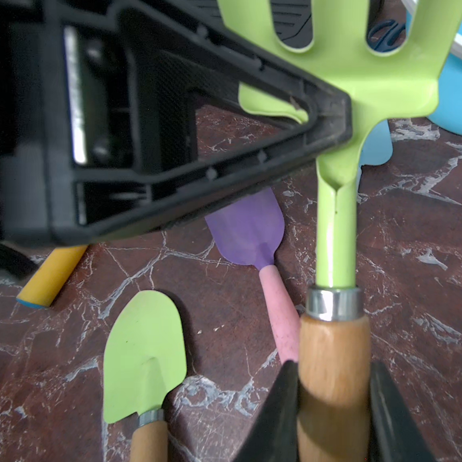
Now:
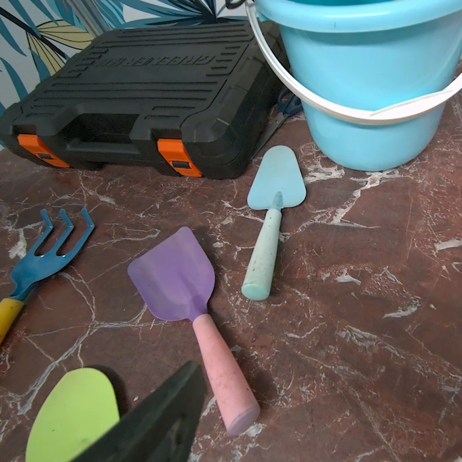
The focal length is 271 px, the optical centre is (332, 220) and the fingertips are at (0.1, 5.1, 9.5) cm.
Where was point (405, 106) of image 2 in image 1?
out of view
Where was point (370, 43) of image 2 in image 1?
out of view
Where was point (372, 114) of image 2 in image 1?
out of view
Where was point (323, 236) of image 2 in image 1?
[407, 206]
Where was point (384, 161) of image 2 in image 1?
out of view
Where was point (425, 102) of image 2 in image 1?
out of view
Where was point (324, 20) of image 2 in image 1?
out of view
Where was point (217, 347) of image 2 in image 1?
[284, 303]
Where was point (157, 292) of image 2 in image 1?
[226, 231]
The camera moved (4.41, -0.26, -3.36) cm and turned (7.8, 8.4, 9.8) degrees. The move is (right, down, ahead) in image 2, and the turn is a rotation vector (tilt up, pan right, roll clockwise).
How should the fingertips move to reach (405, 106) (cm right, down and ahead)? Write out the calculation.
In image 1: out of view, so can't triangulate
Depth ≈ 24.4 cm
Right of the camera ≈ 6.6 cm
Down from the camera ≈ -9.6 cm
Offset = (right, down, depth) - fingertips = (6.6, -9.6, 24.4) - (0.1, 5.1, 9.5) = (6.5, -14.7, 14.9) cm
Would closing now pinch that exact spot? no
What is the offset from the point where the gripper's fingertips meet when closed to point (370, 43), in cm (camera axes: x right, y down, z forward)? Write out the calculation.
In image 1: out of view, so can't triangulate
Depth ≈ 20.6 cm
Right of the camera ≈ 2.9 cm
Down from the camera ≈ -12.6 cm
Offset = (right, down, depth) - fingertips = (2.9, -12.6, 20.6) - (0.1, 5.1, 9.5) = (2.8, -17.7, 11.1) cm
Would closing now pinch that exact spot? no
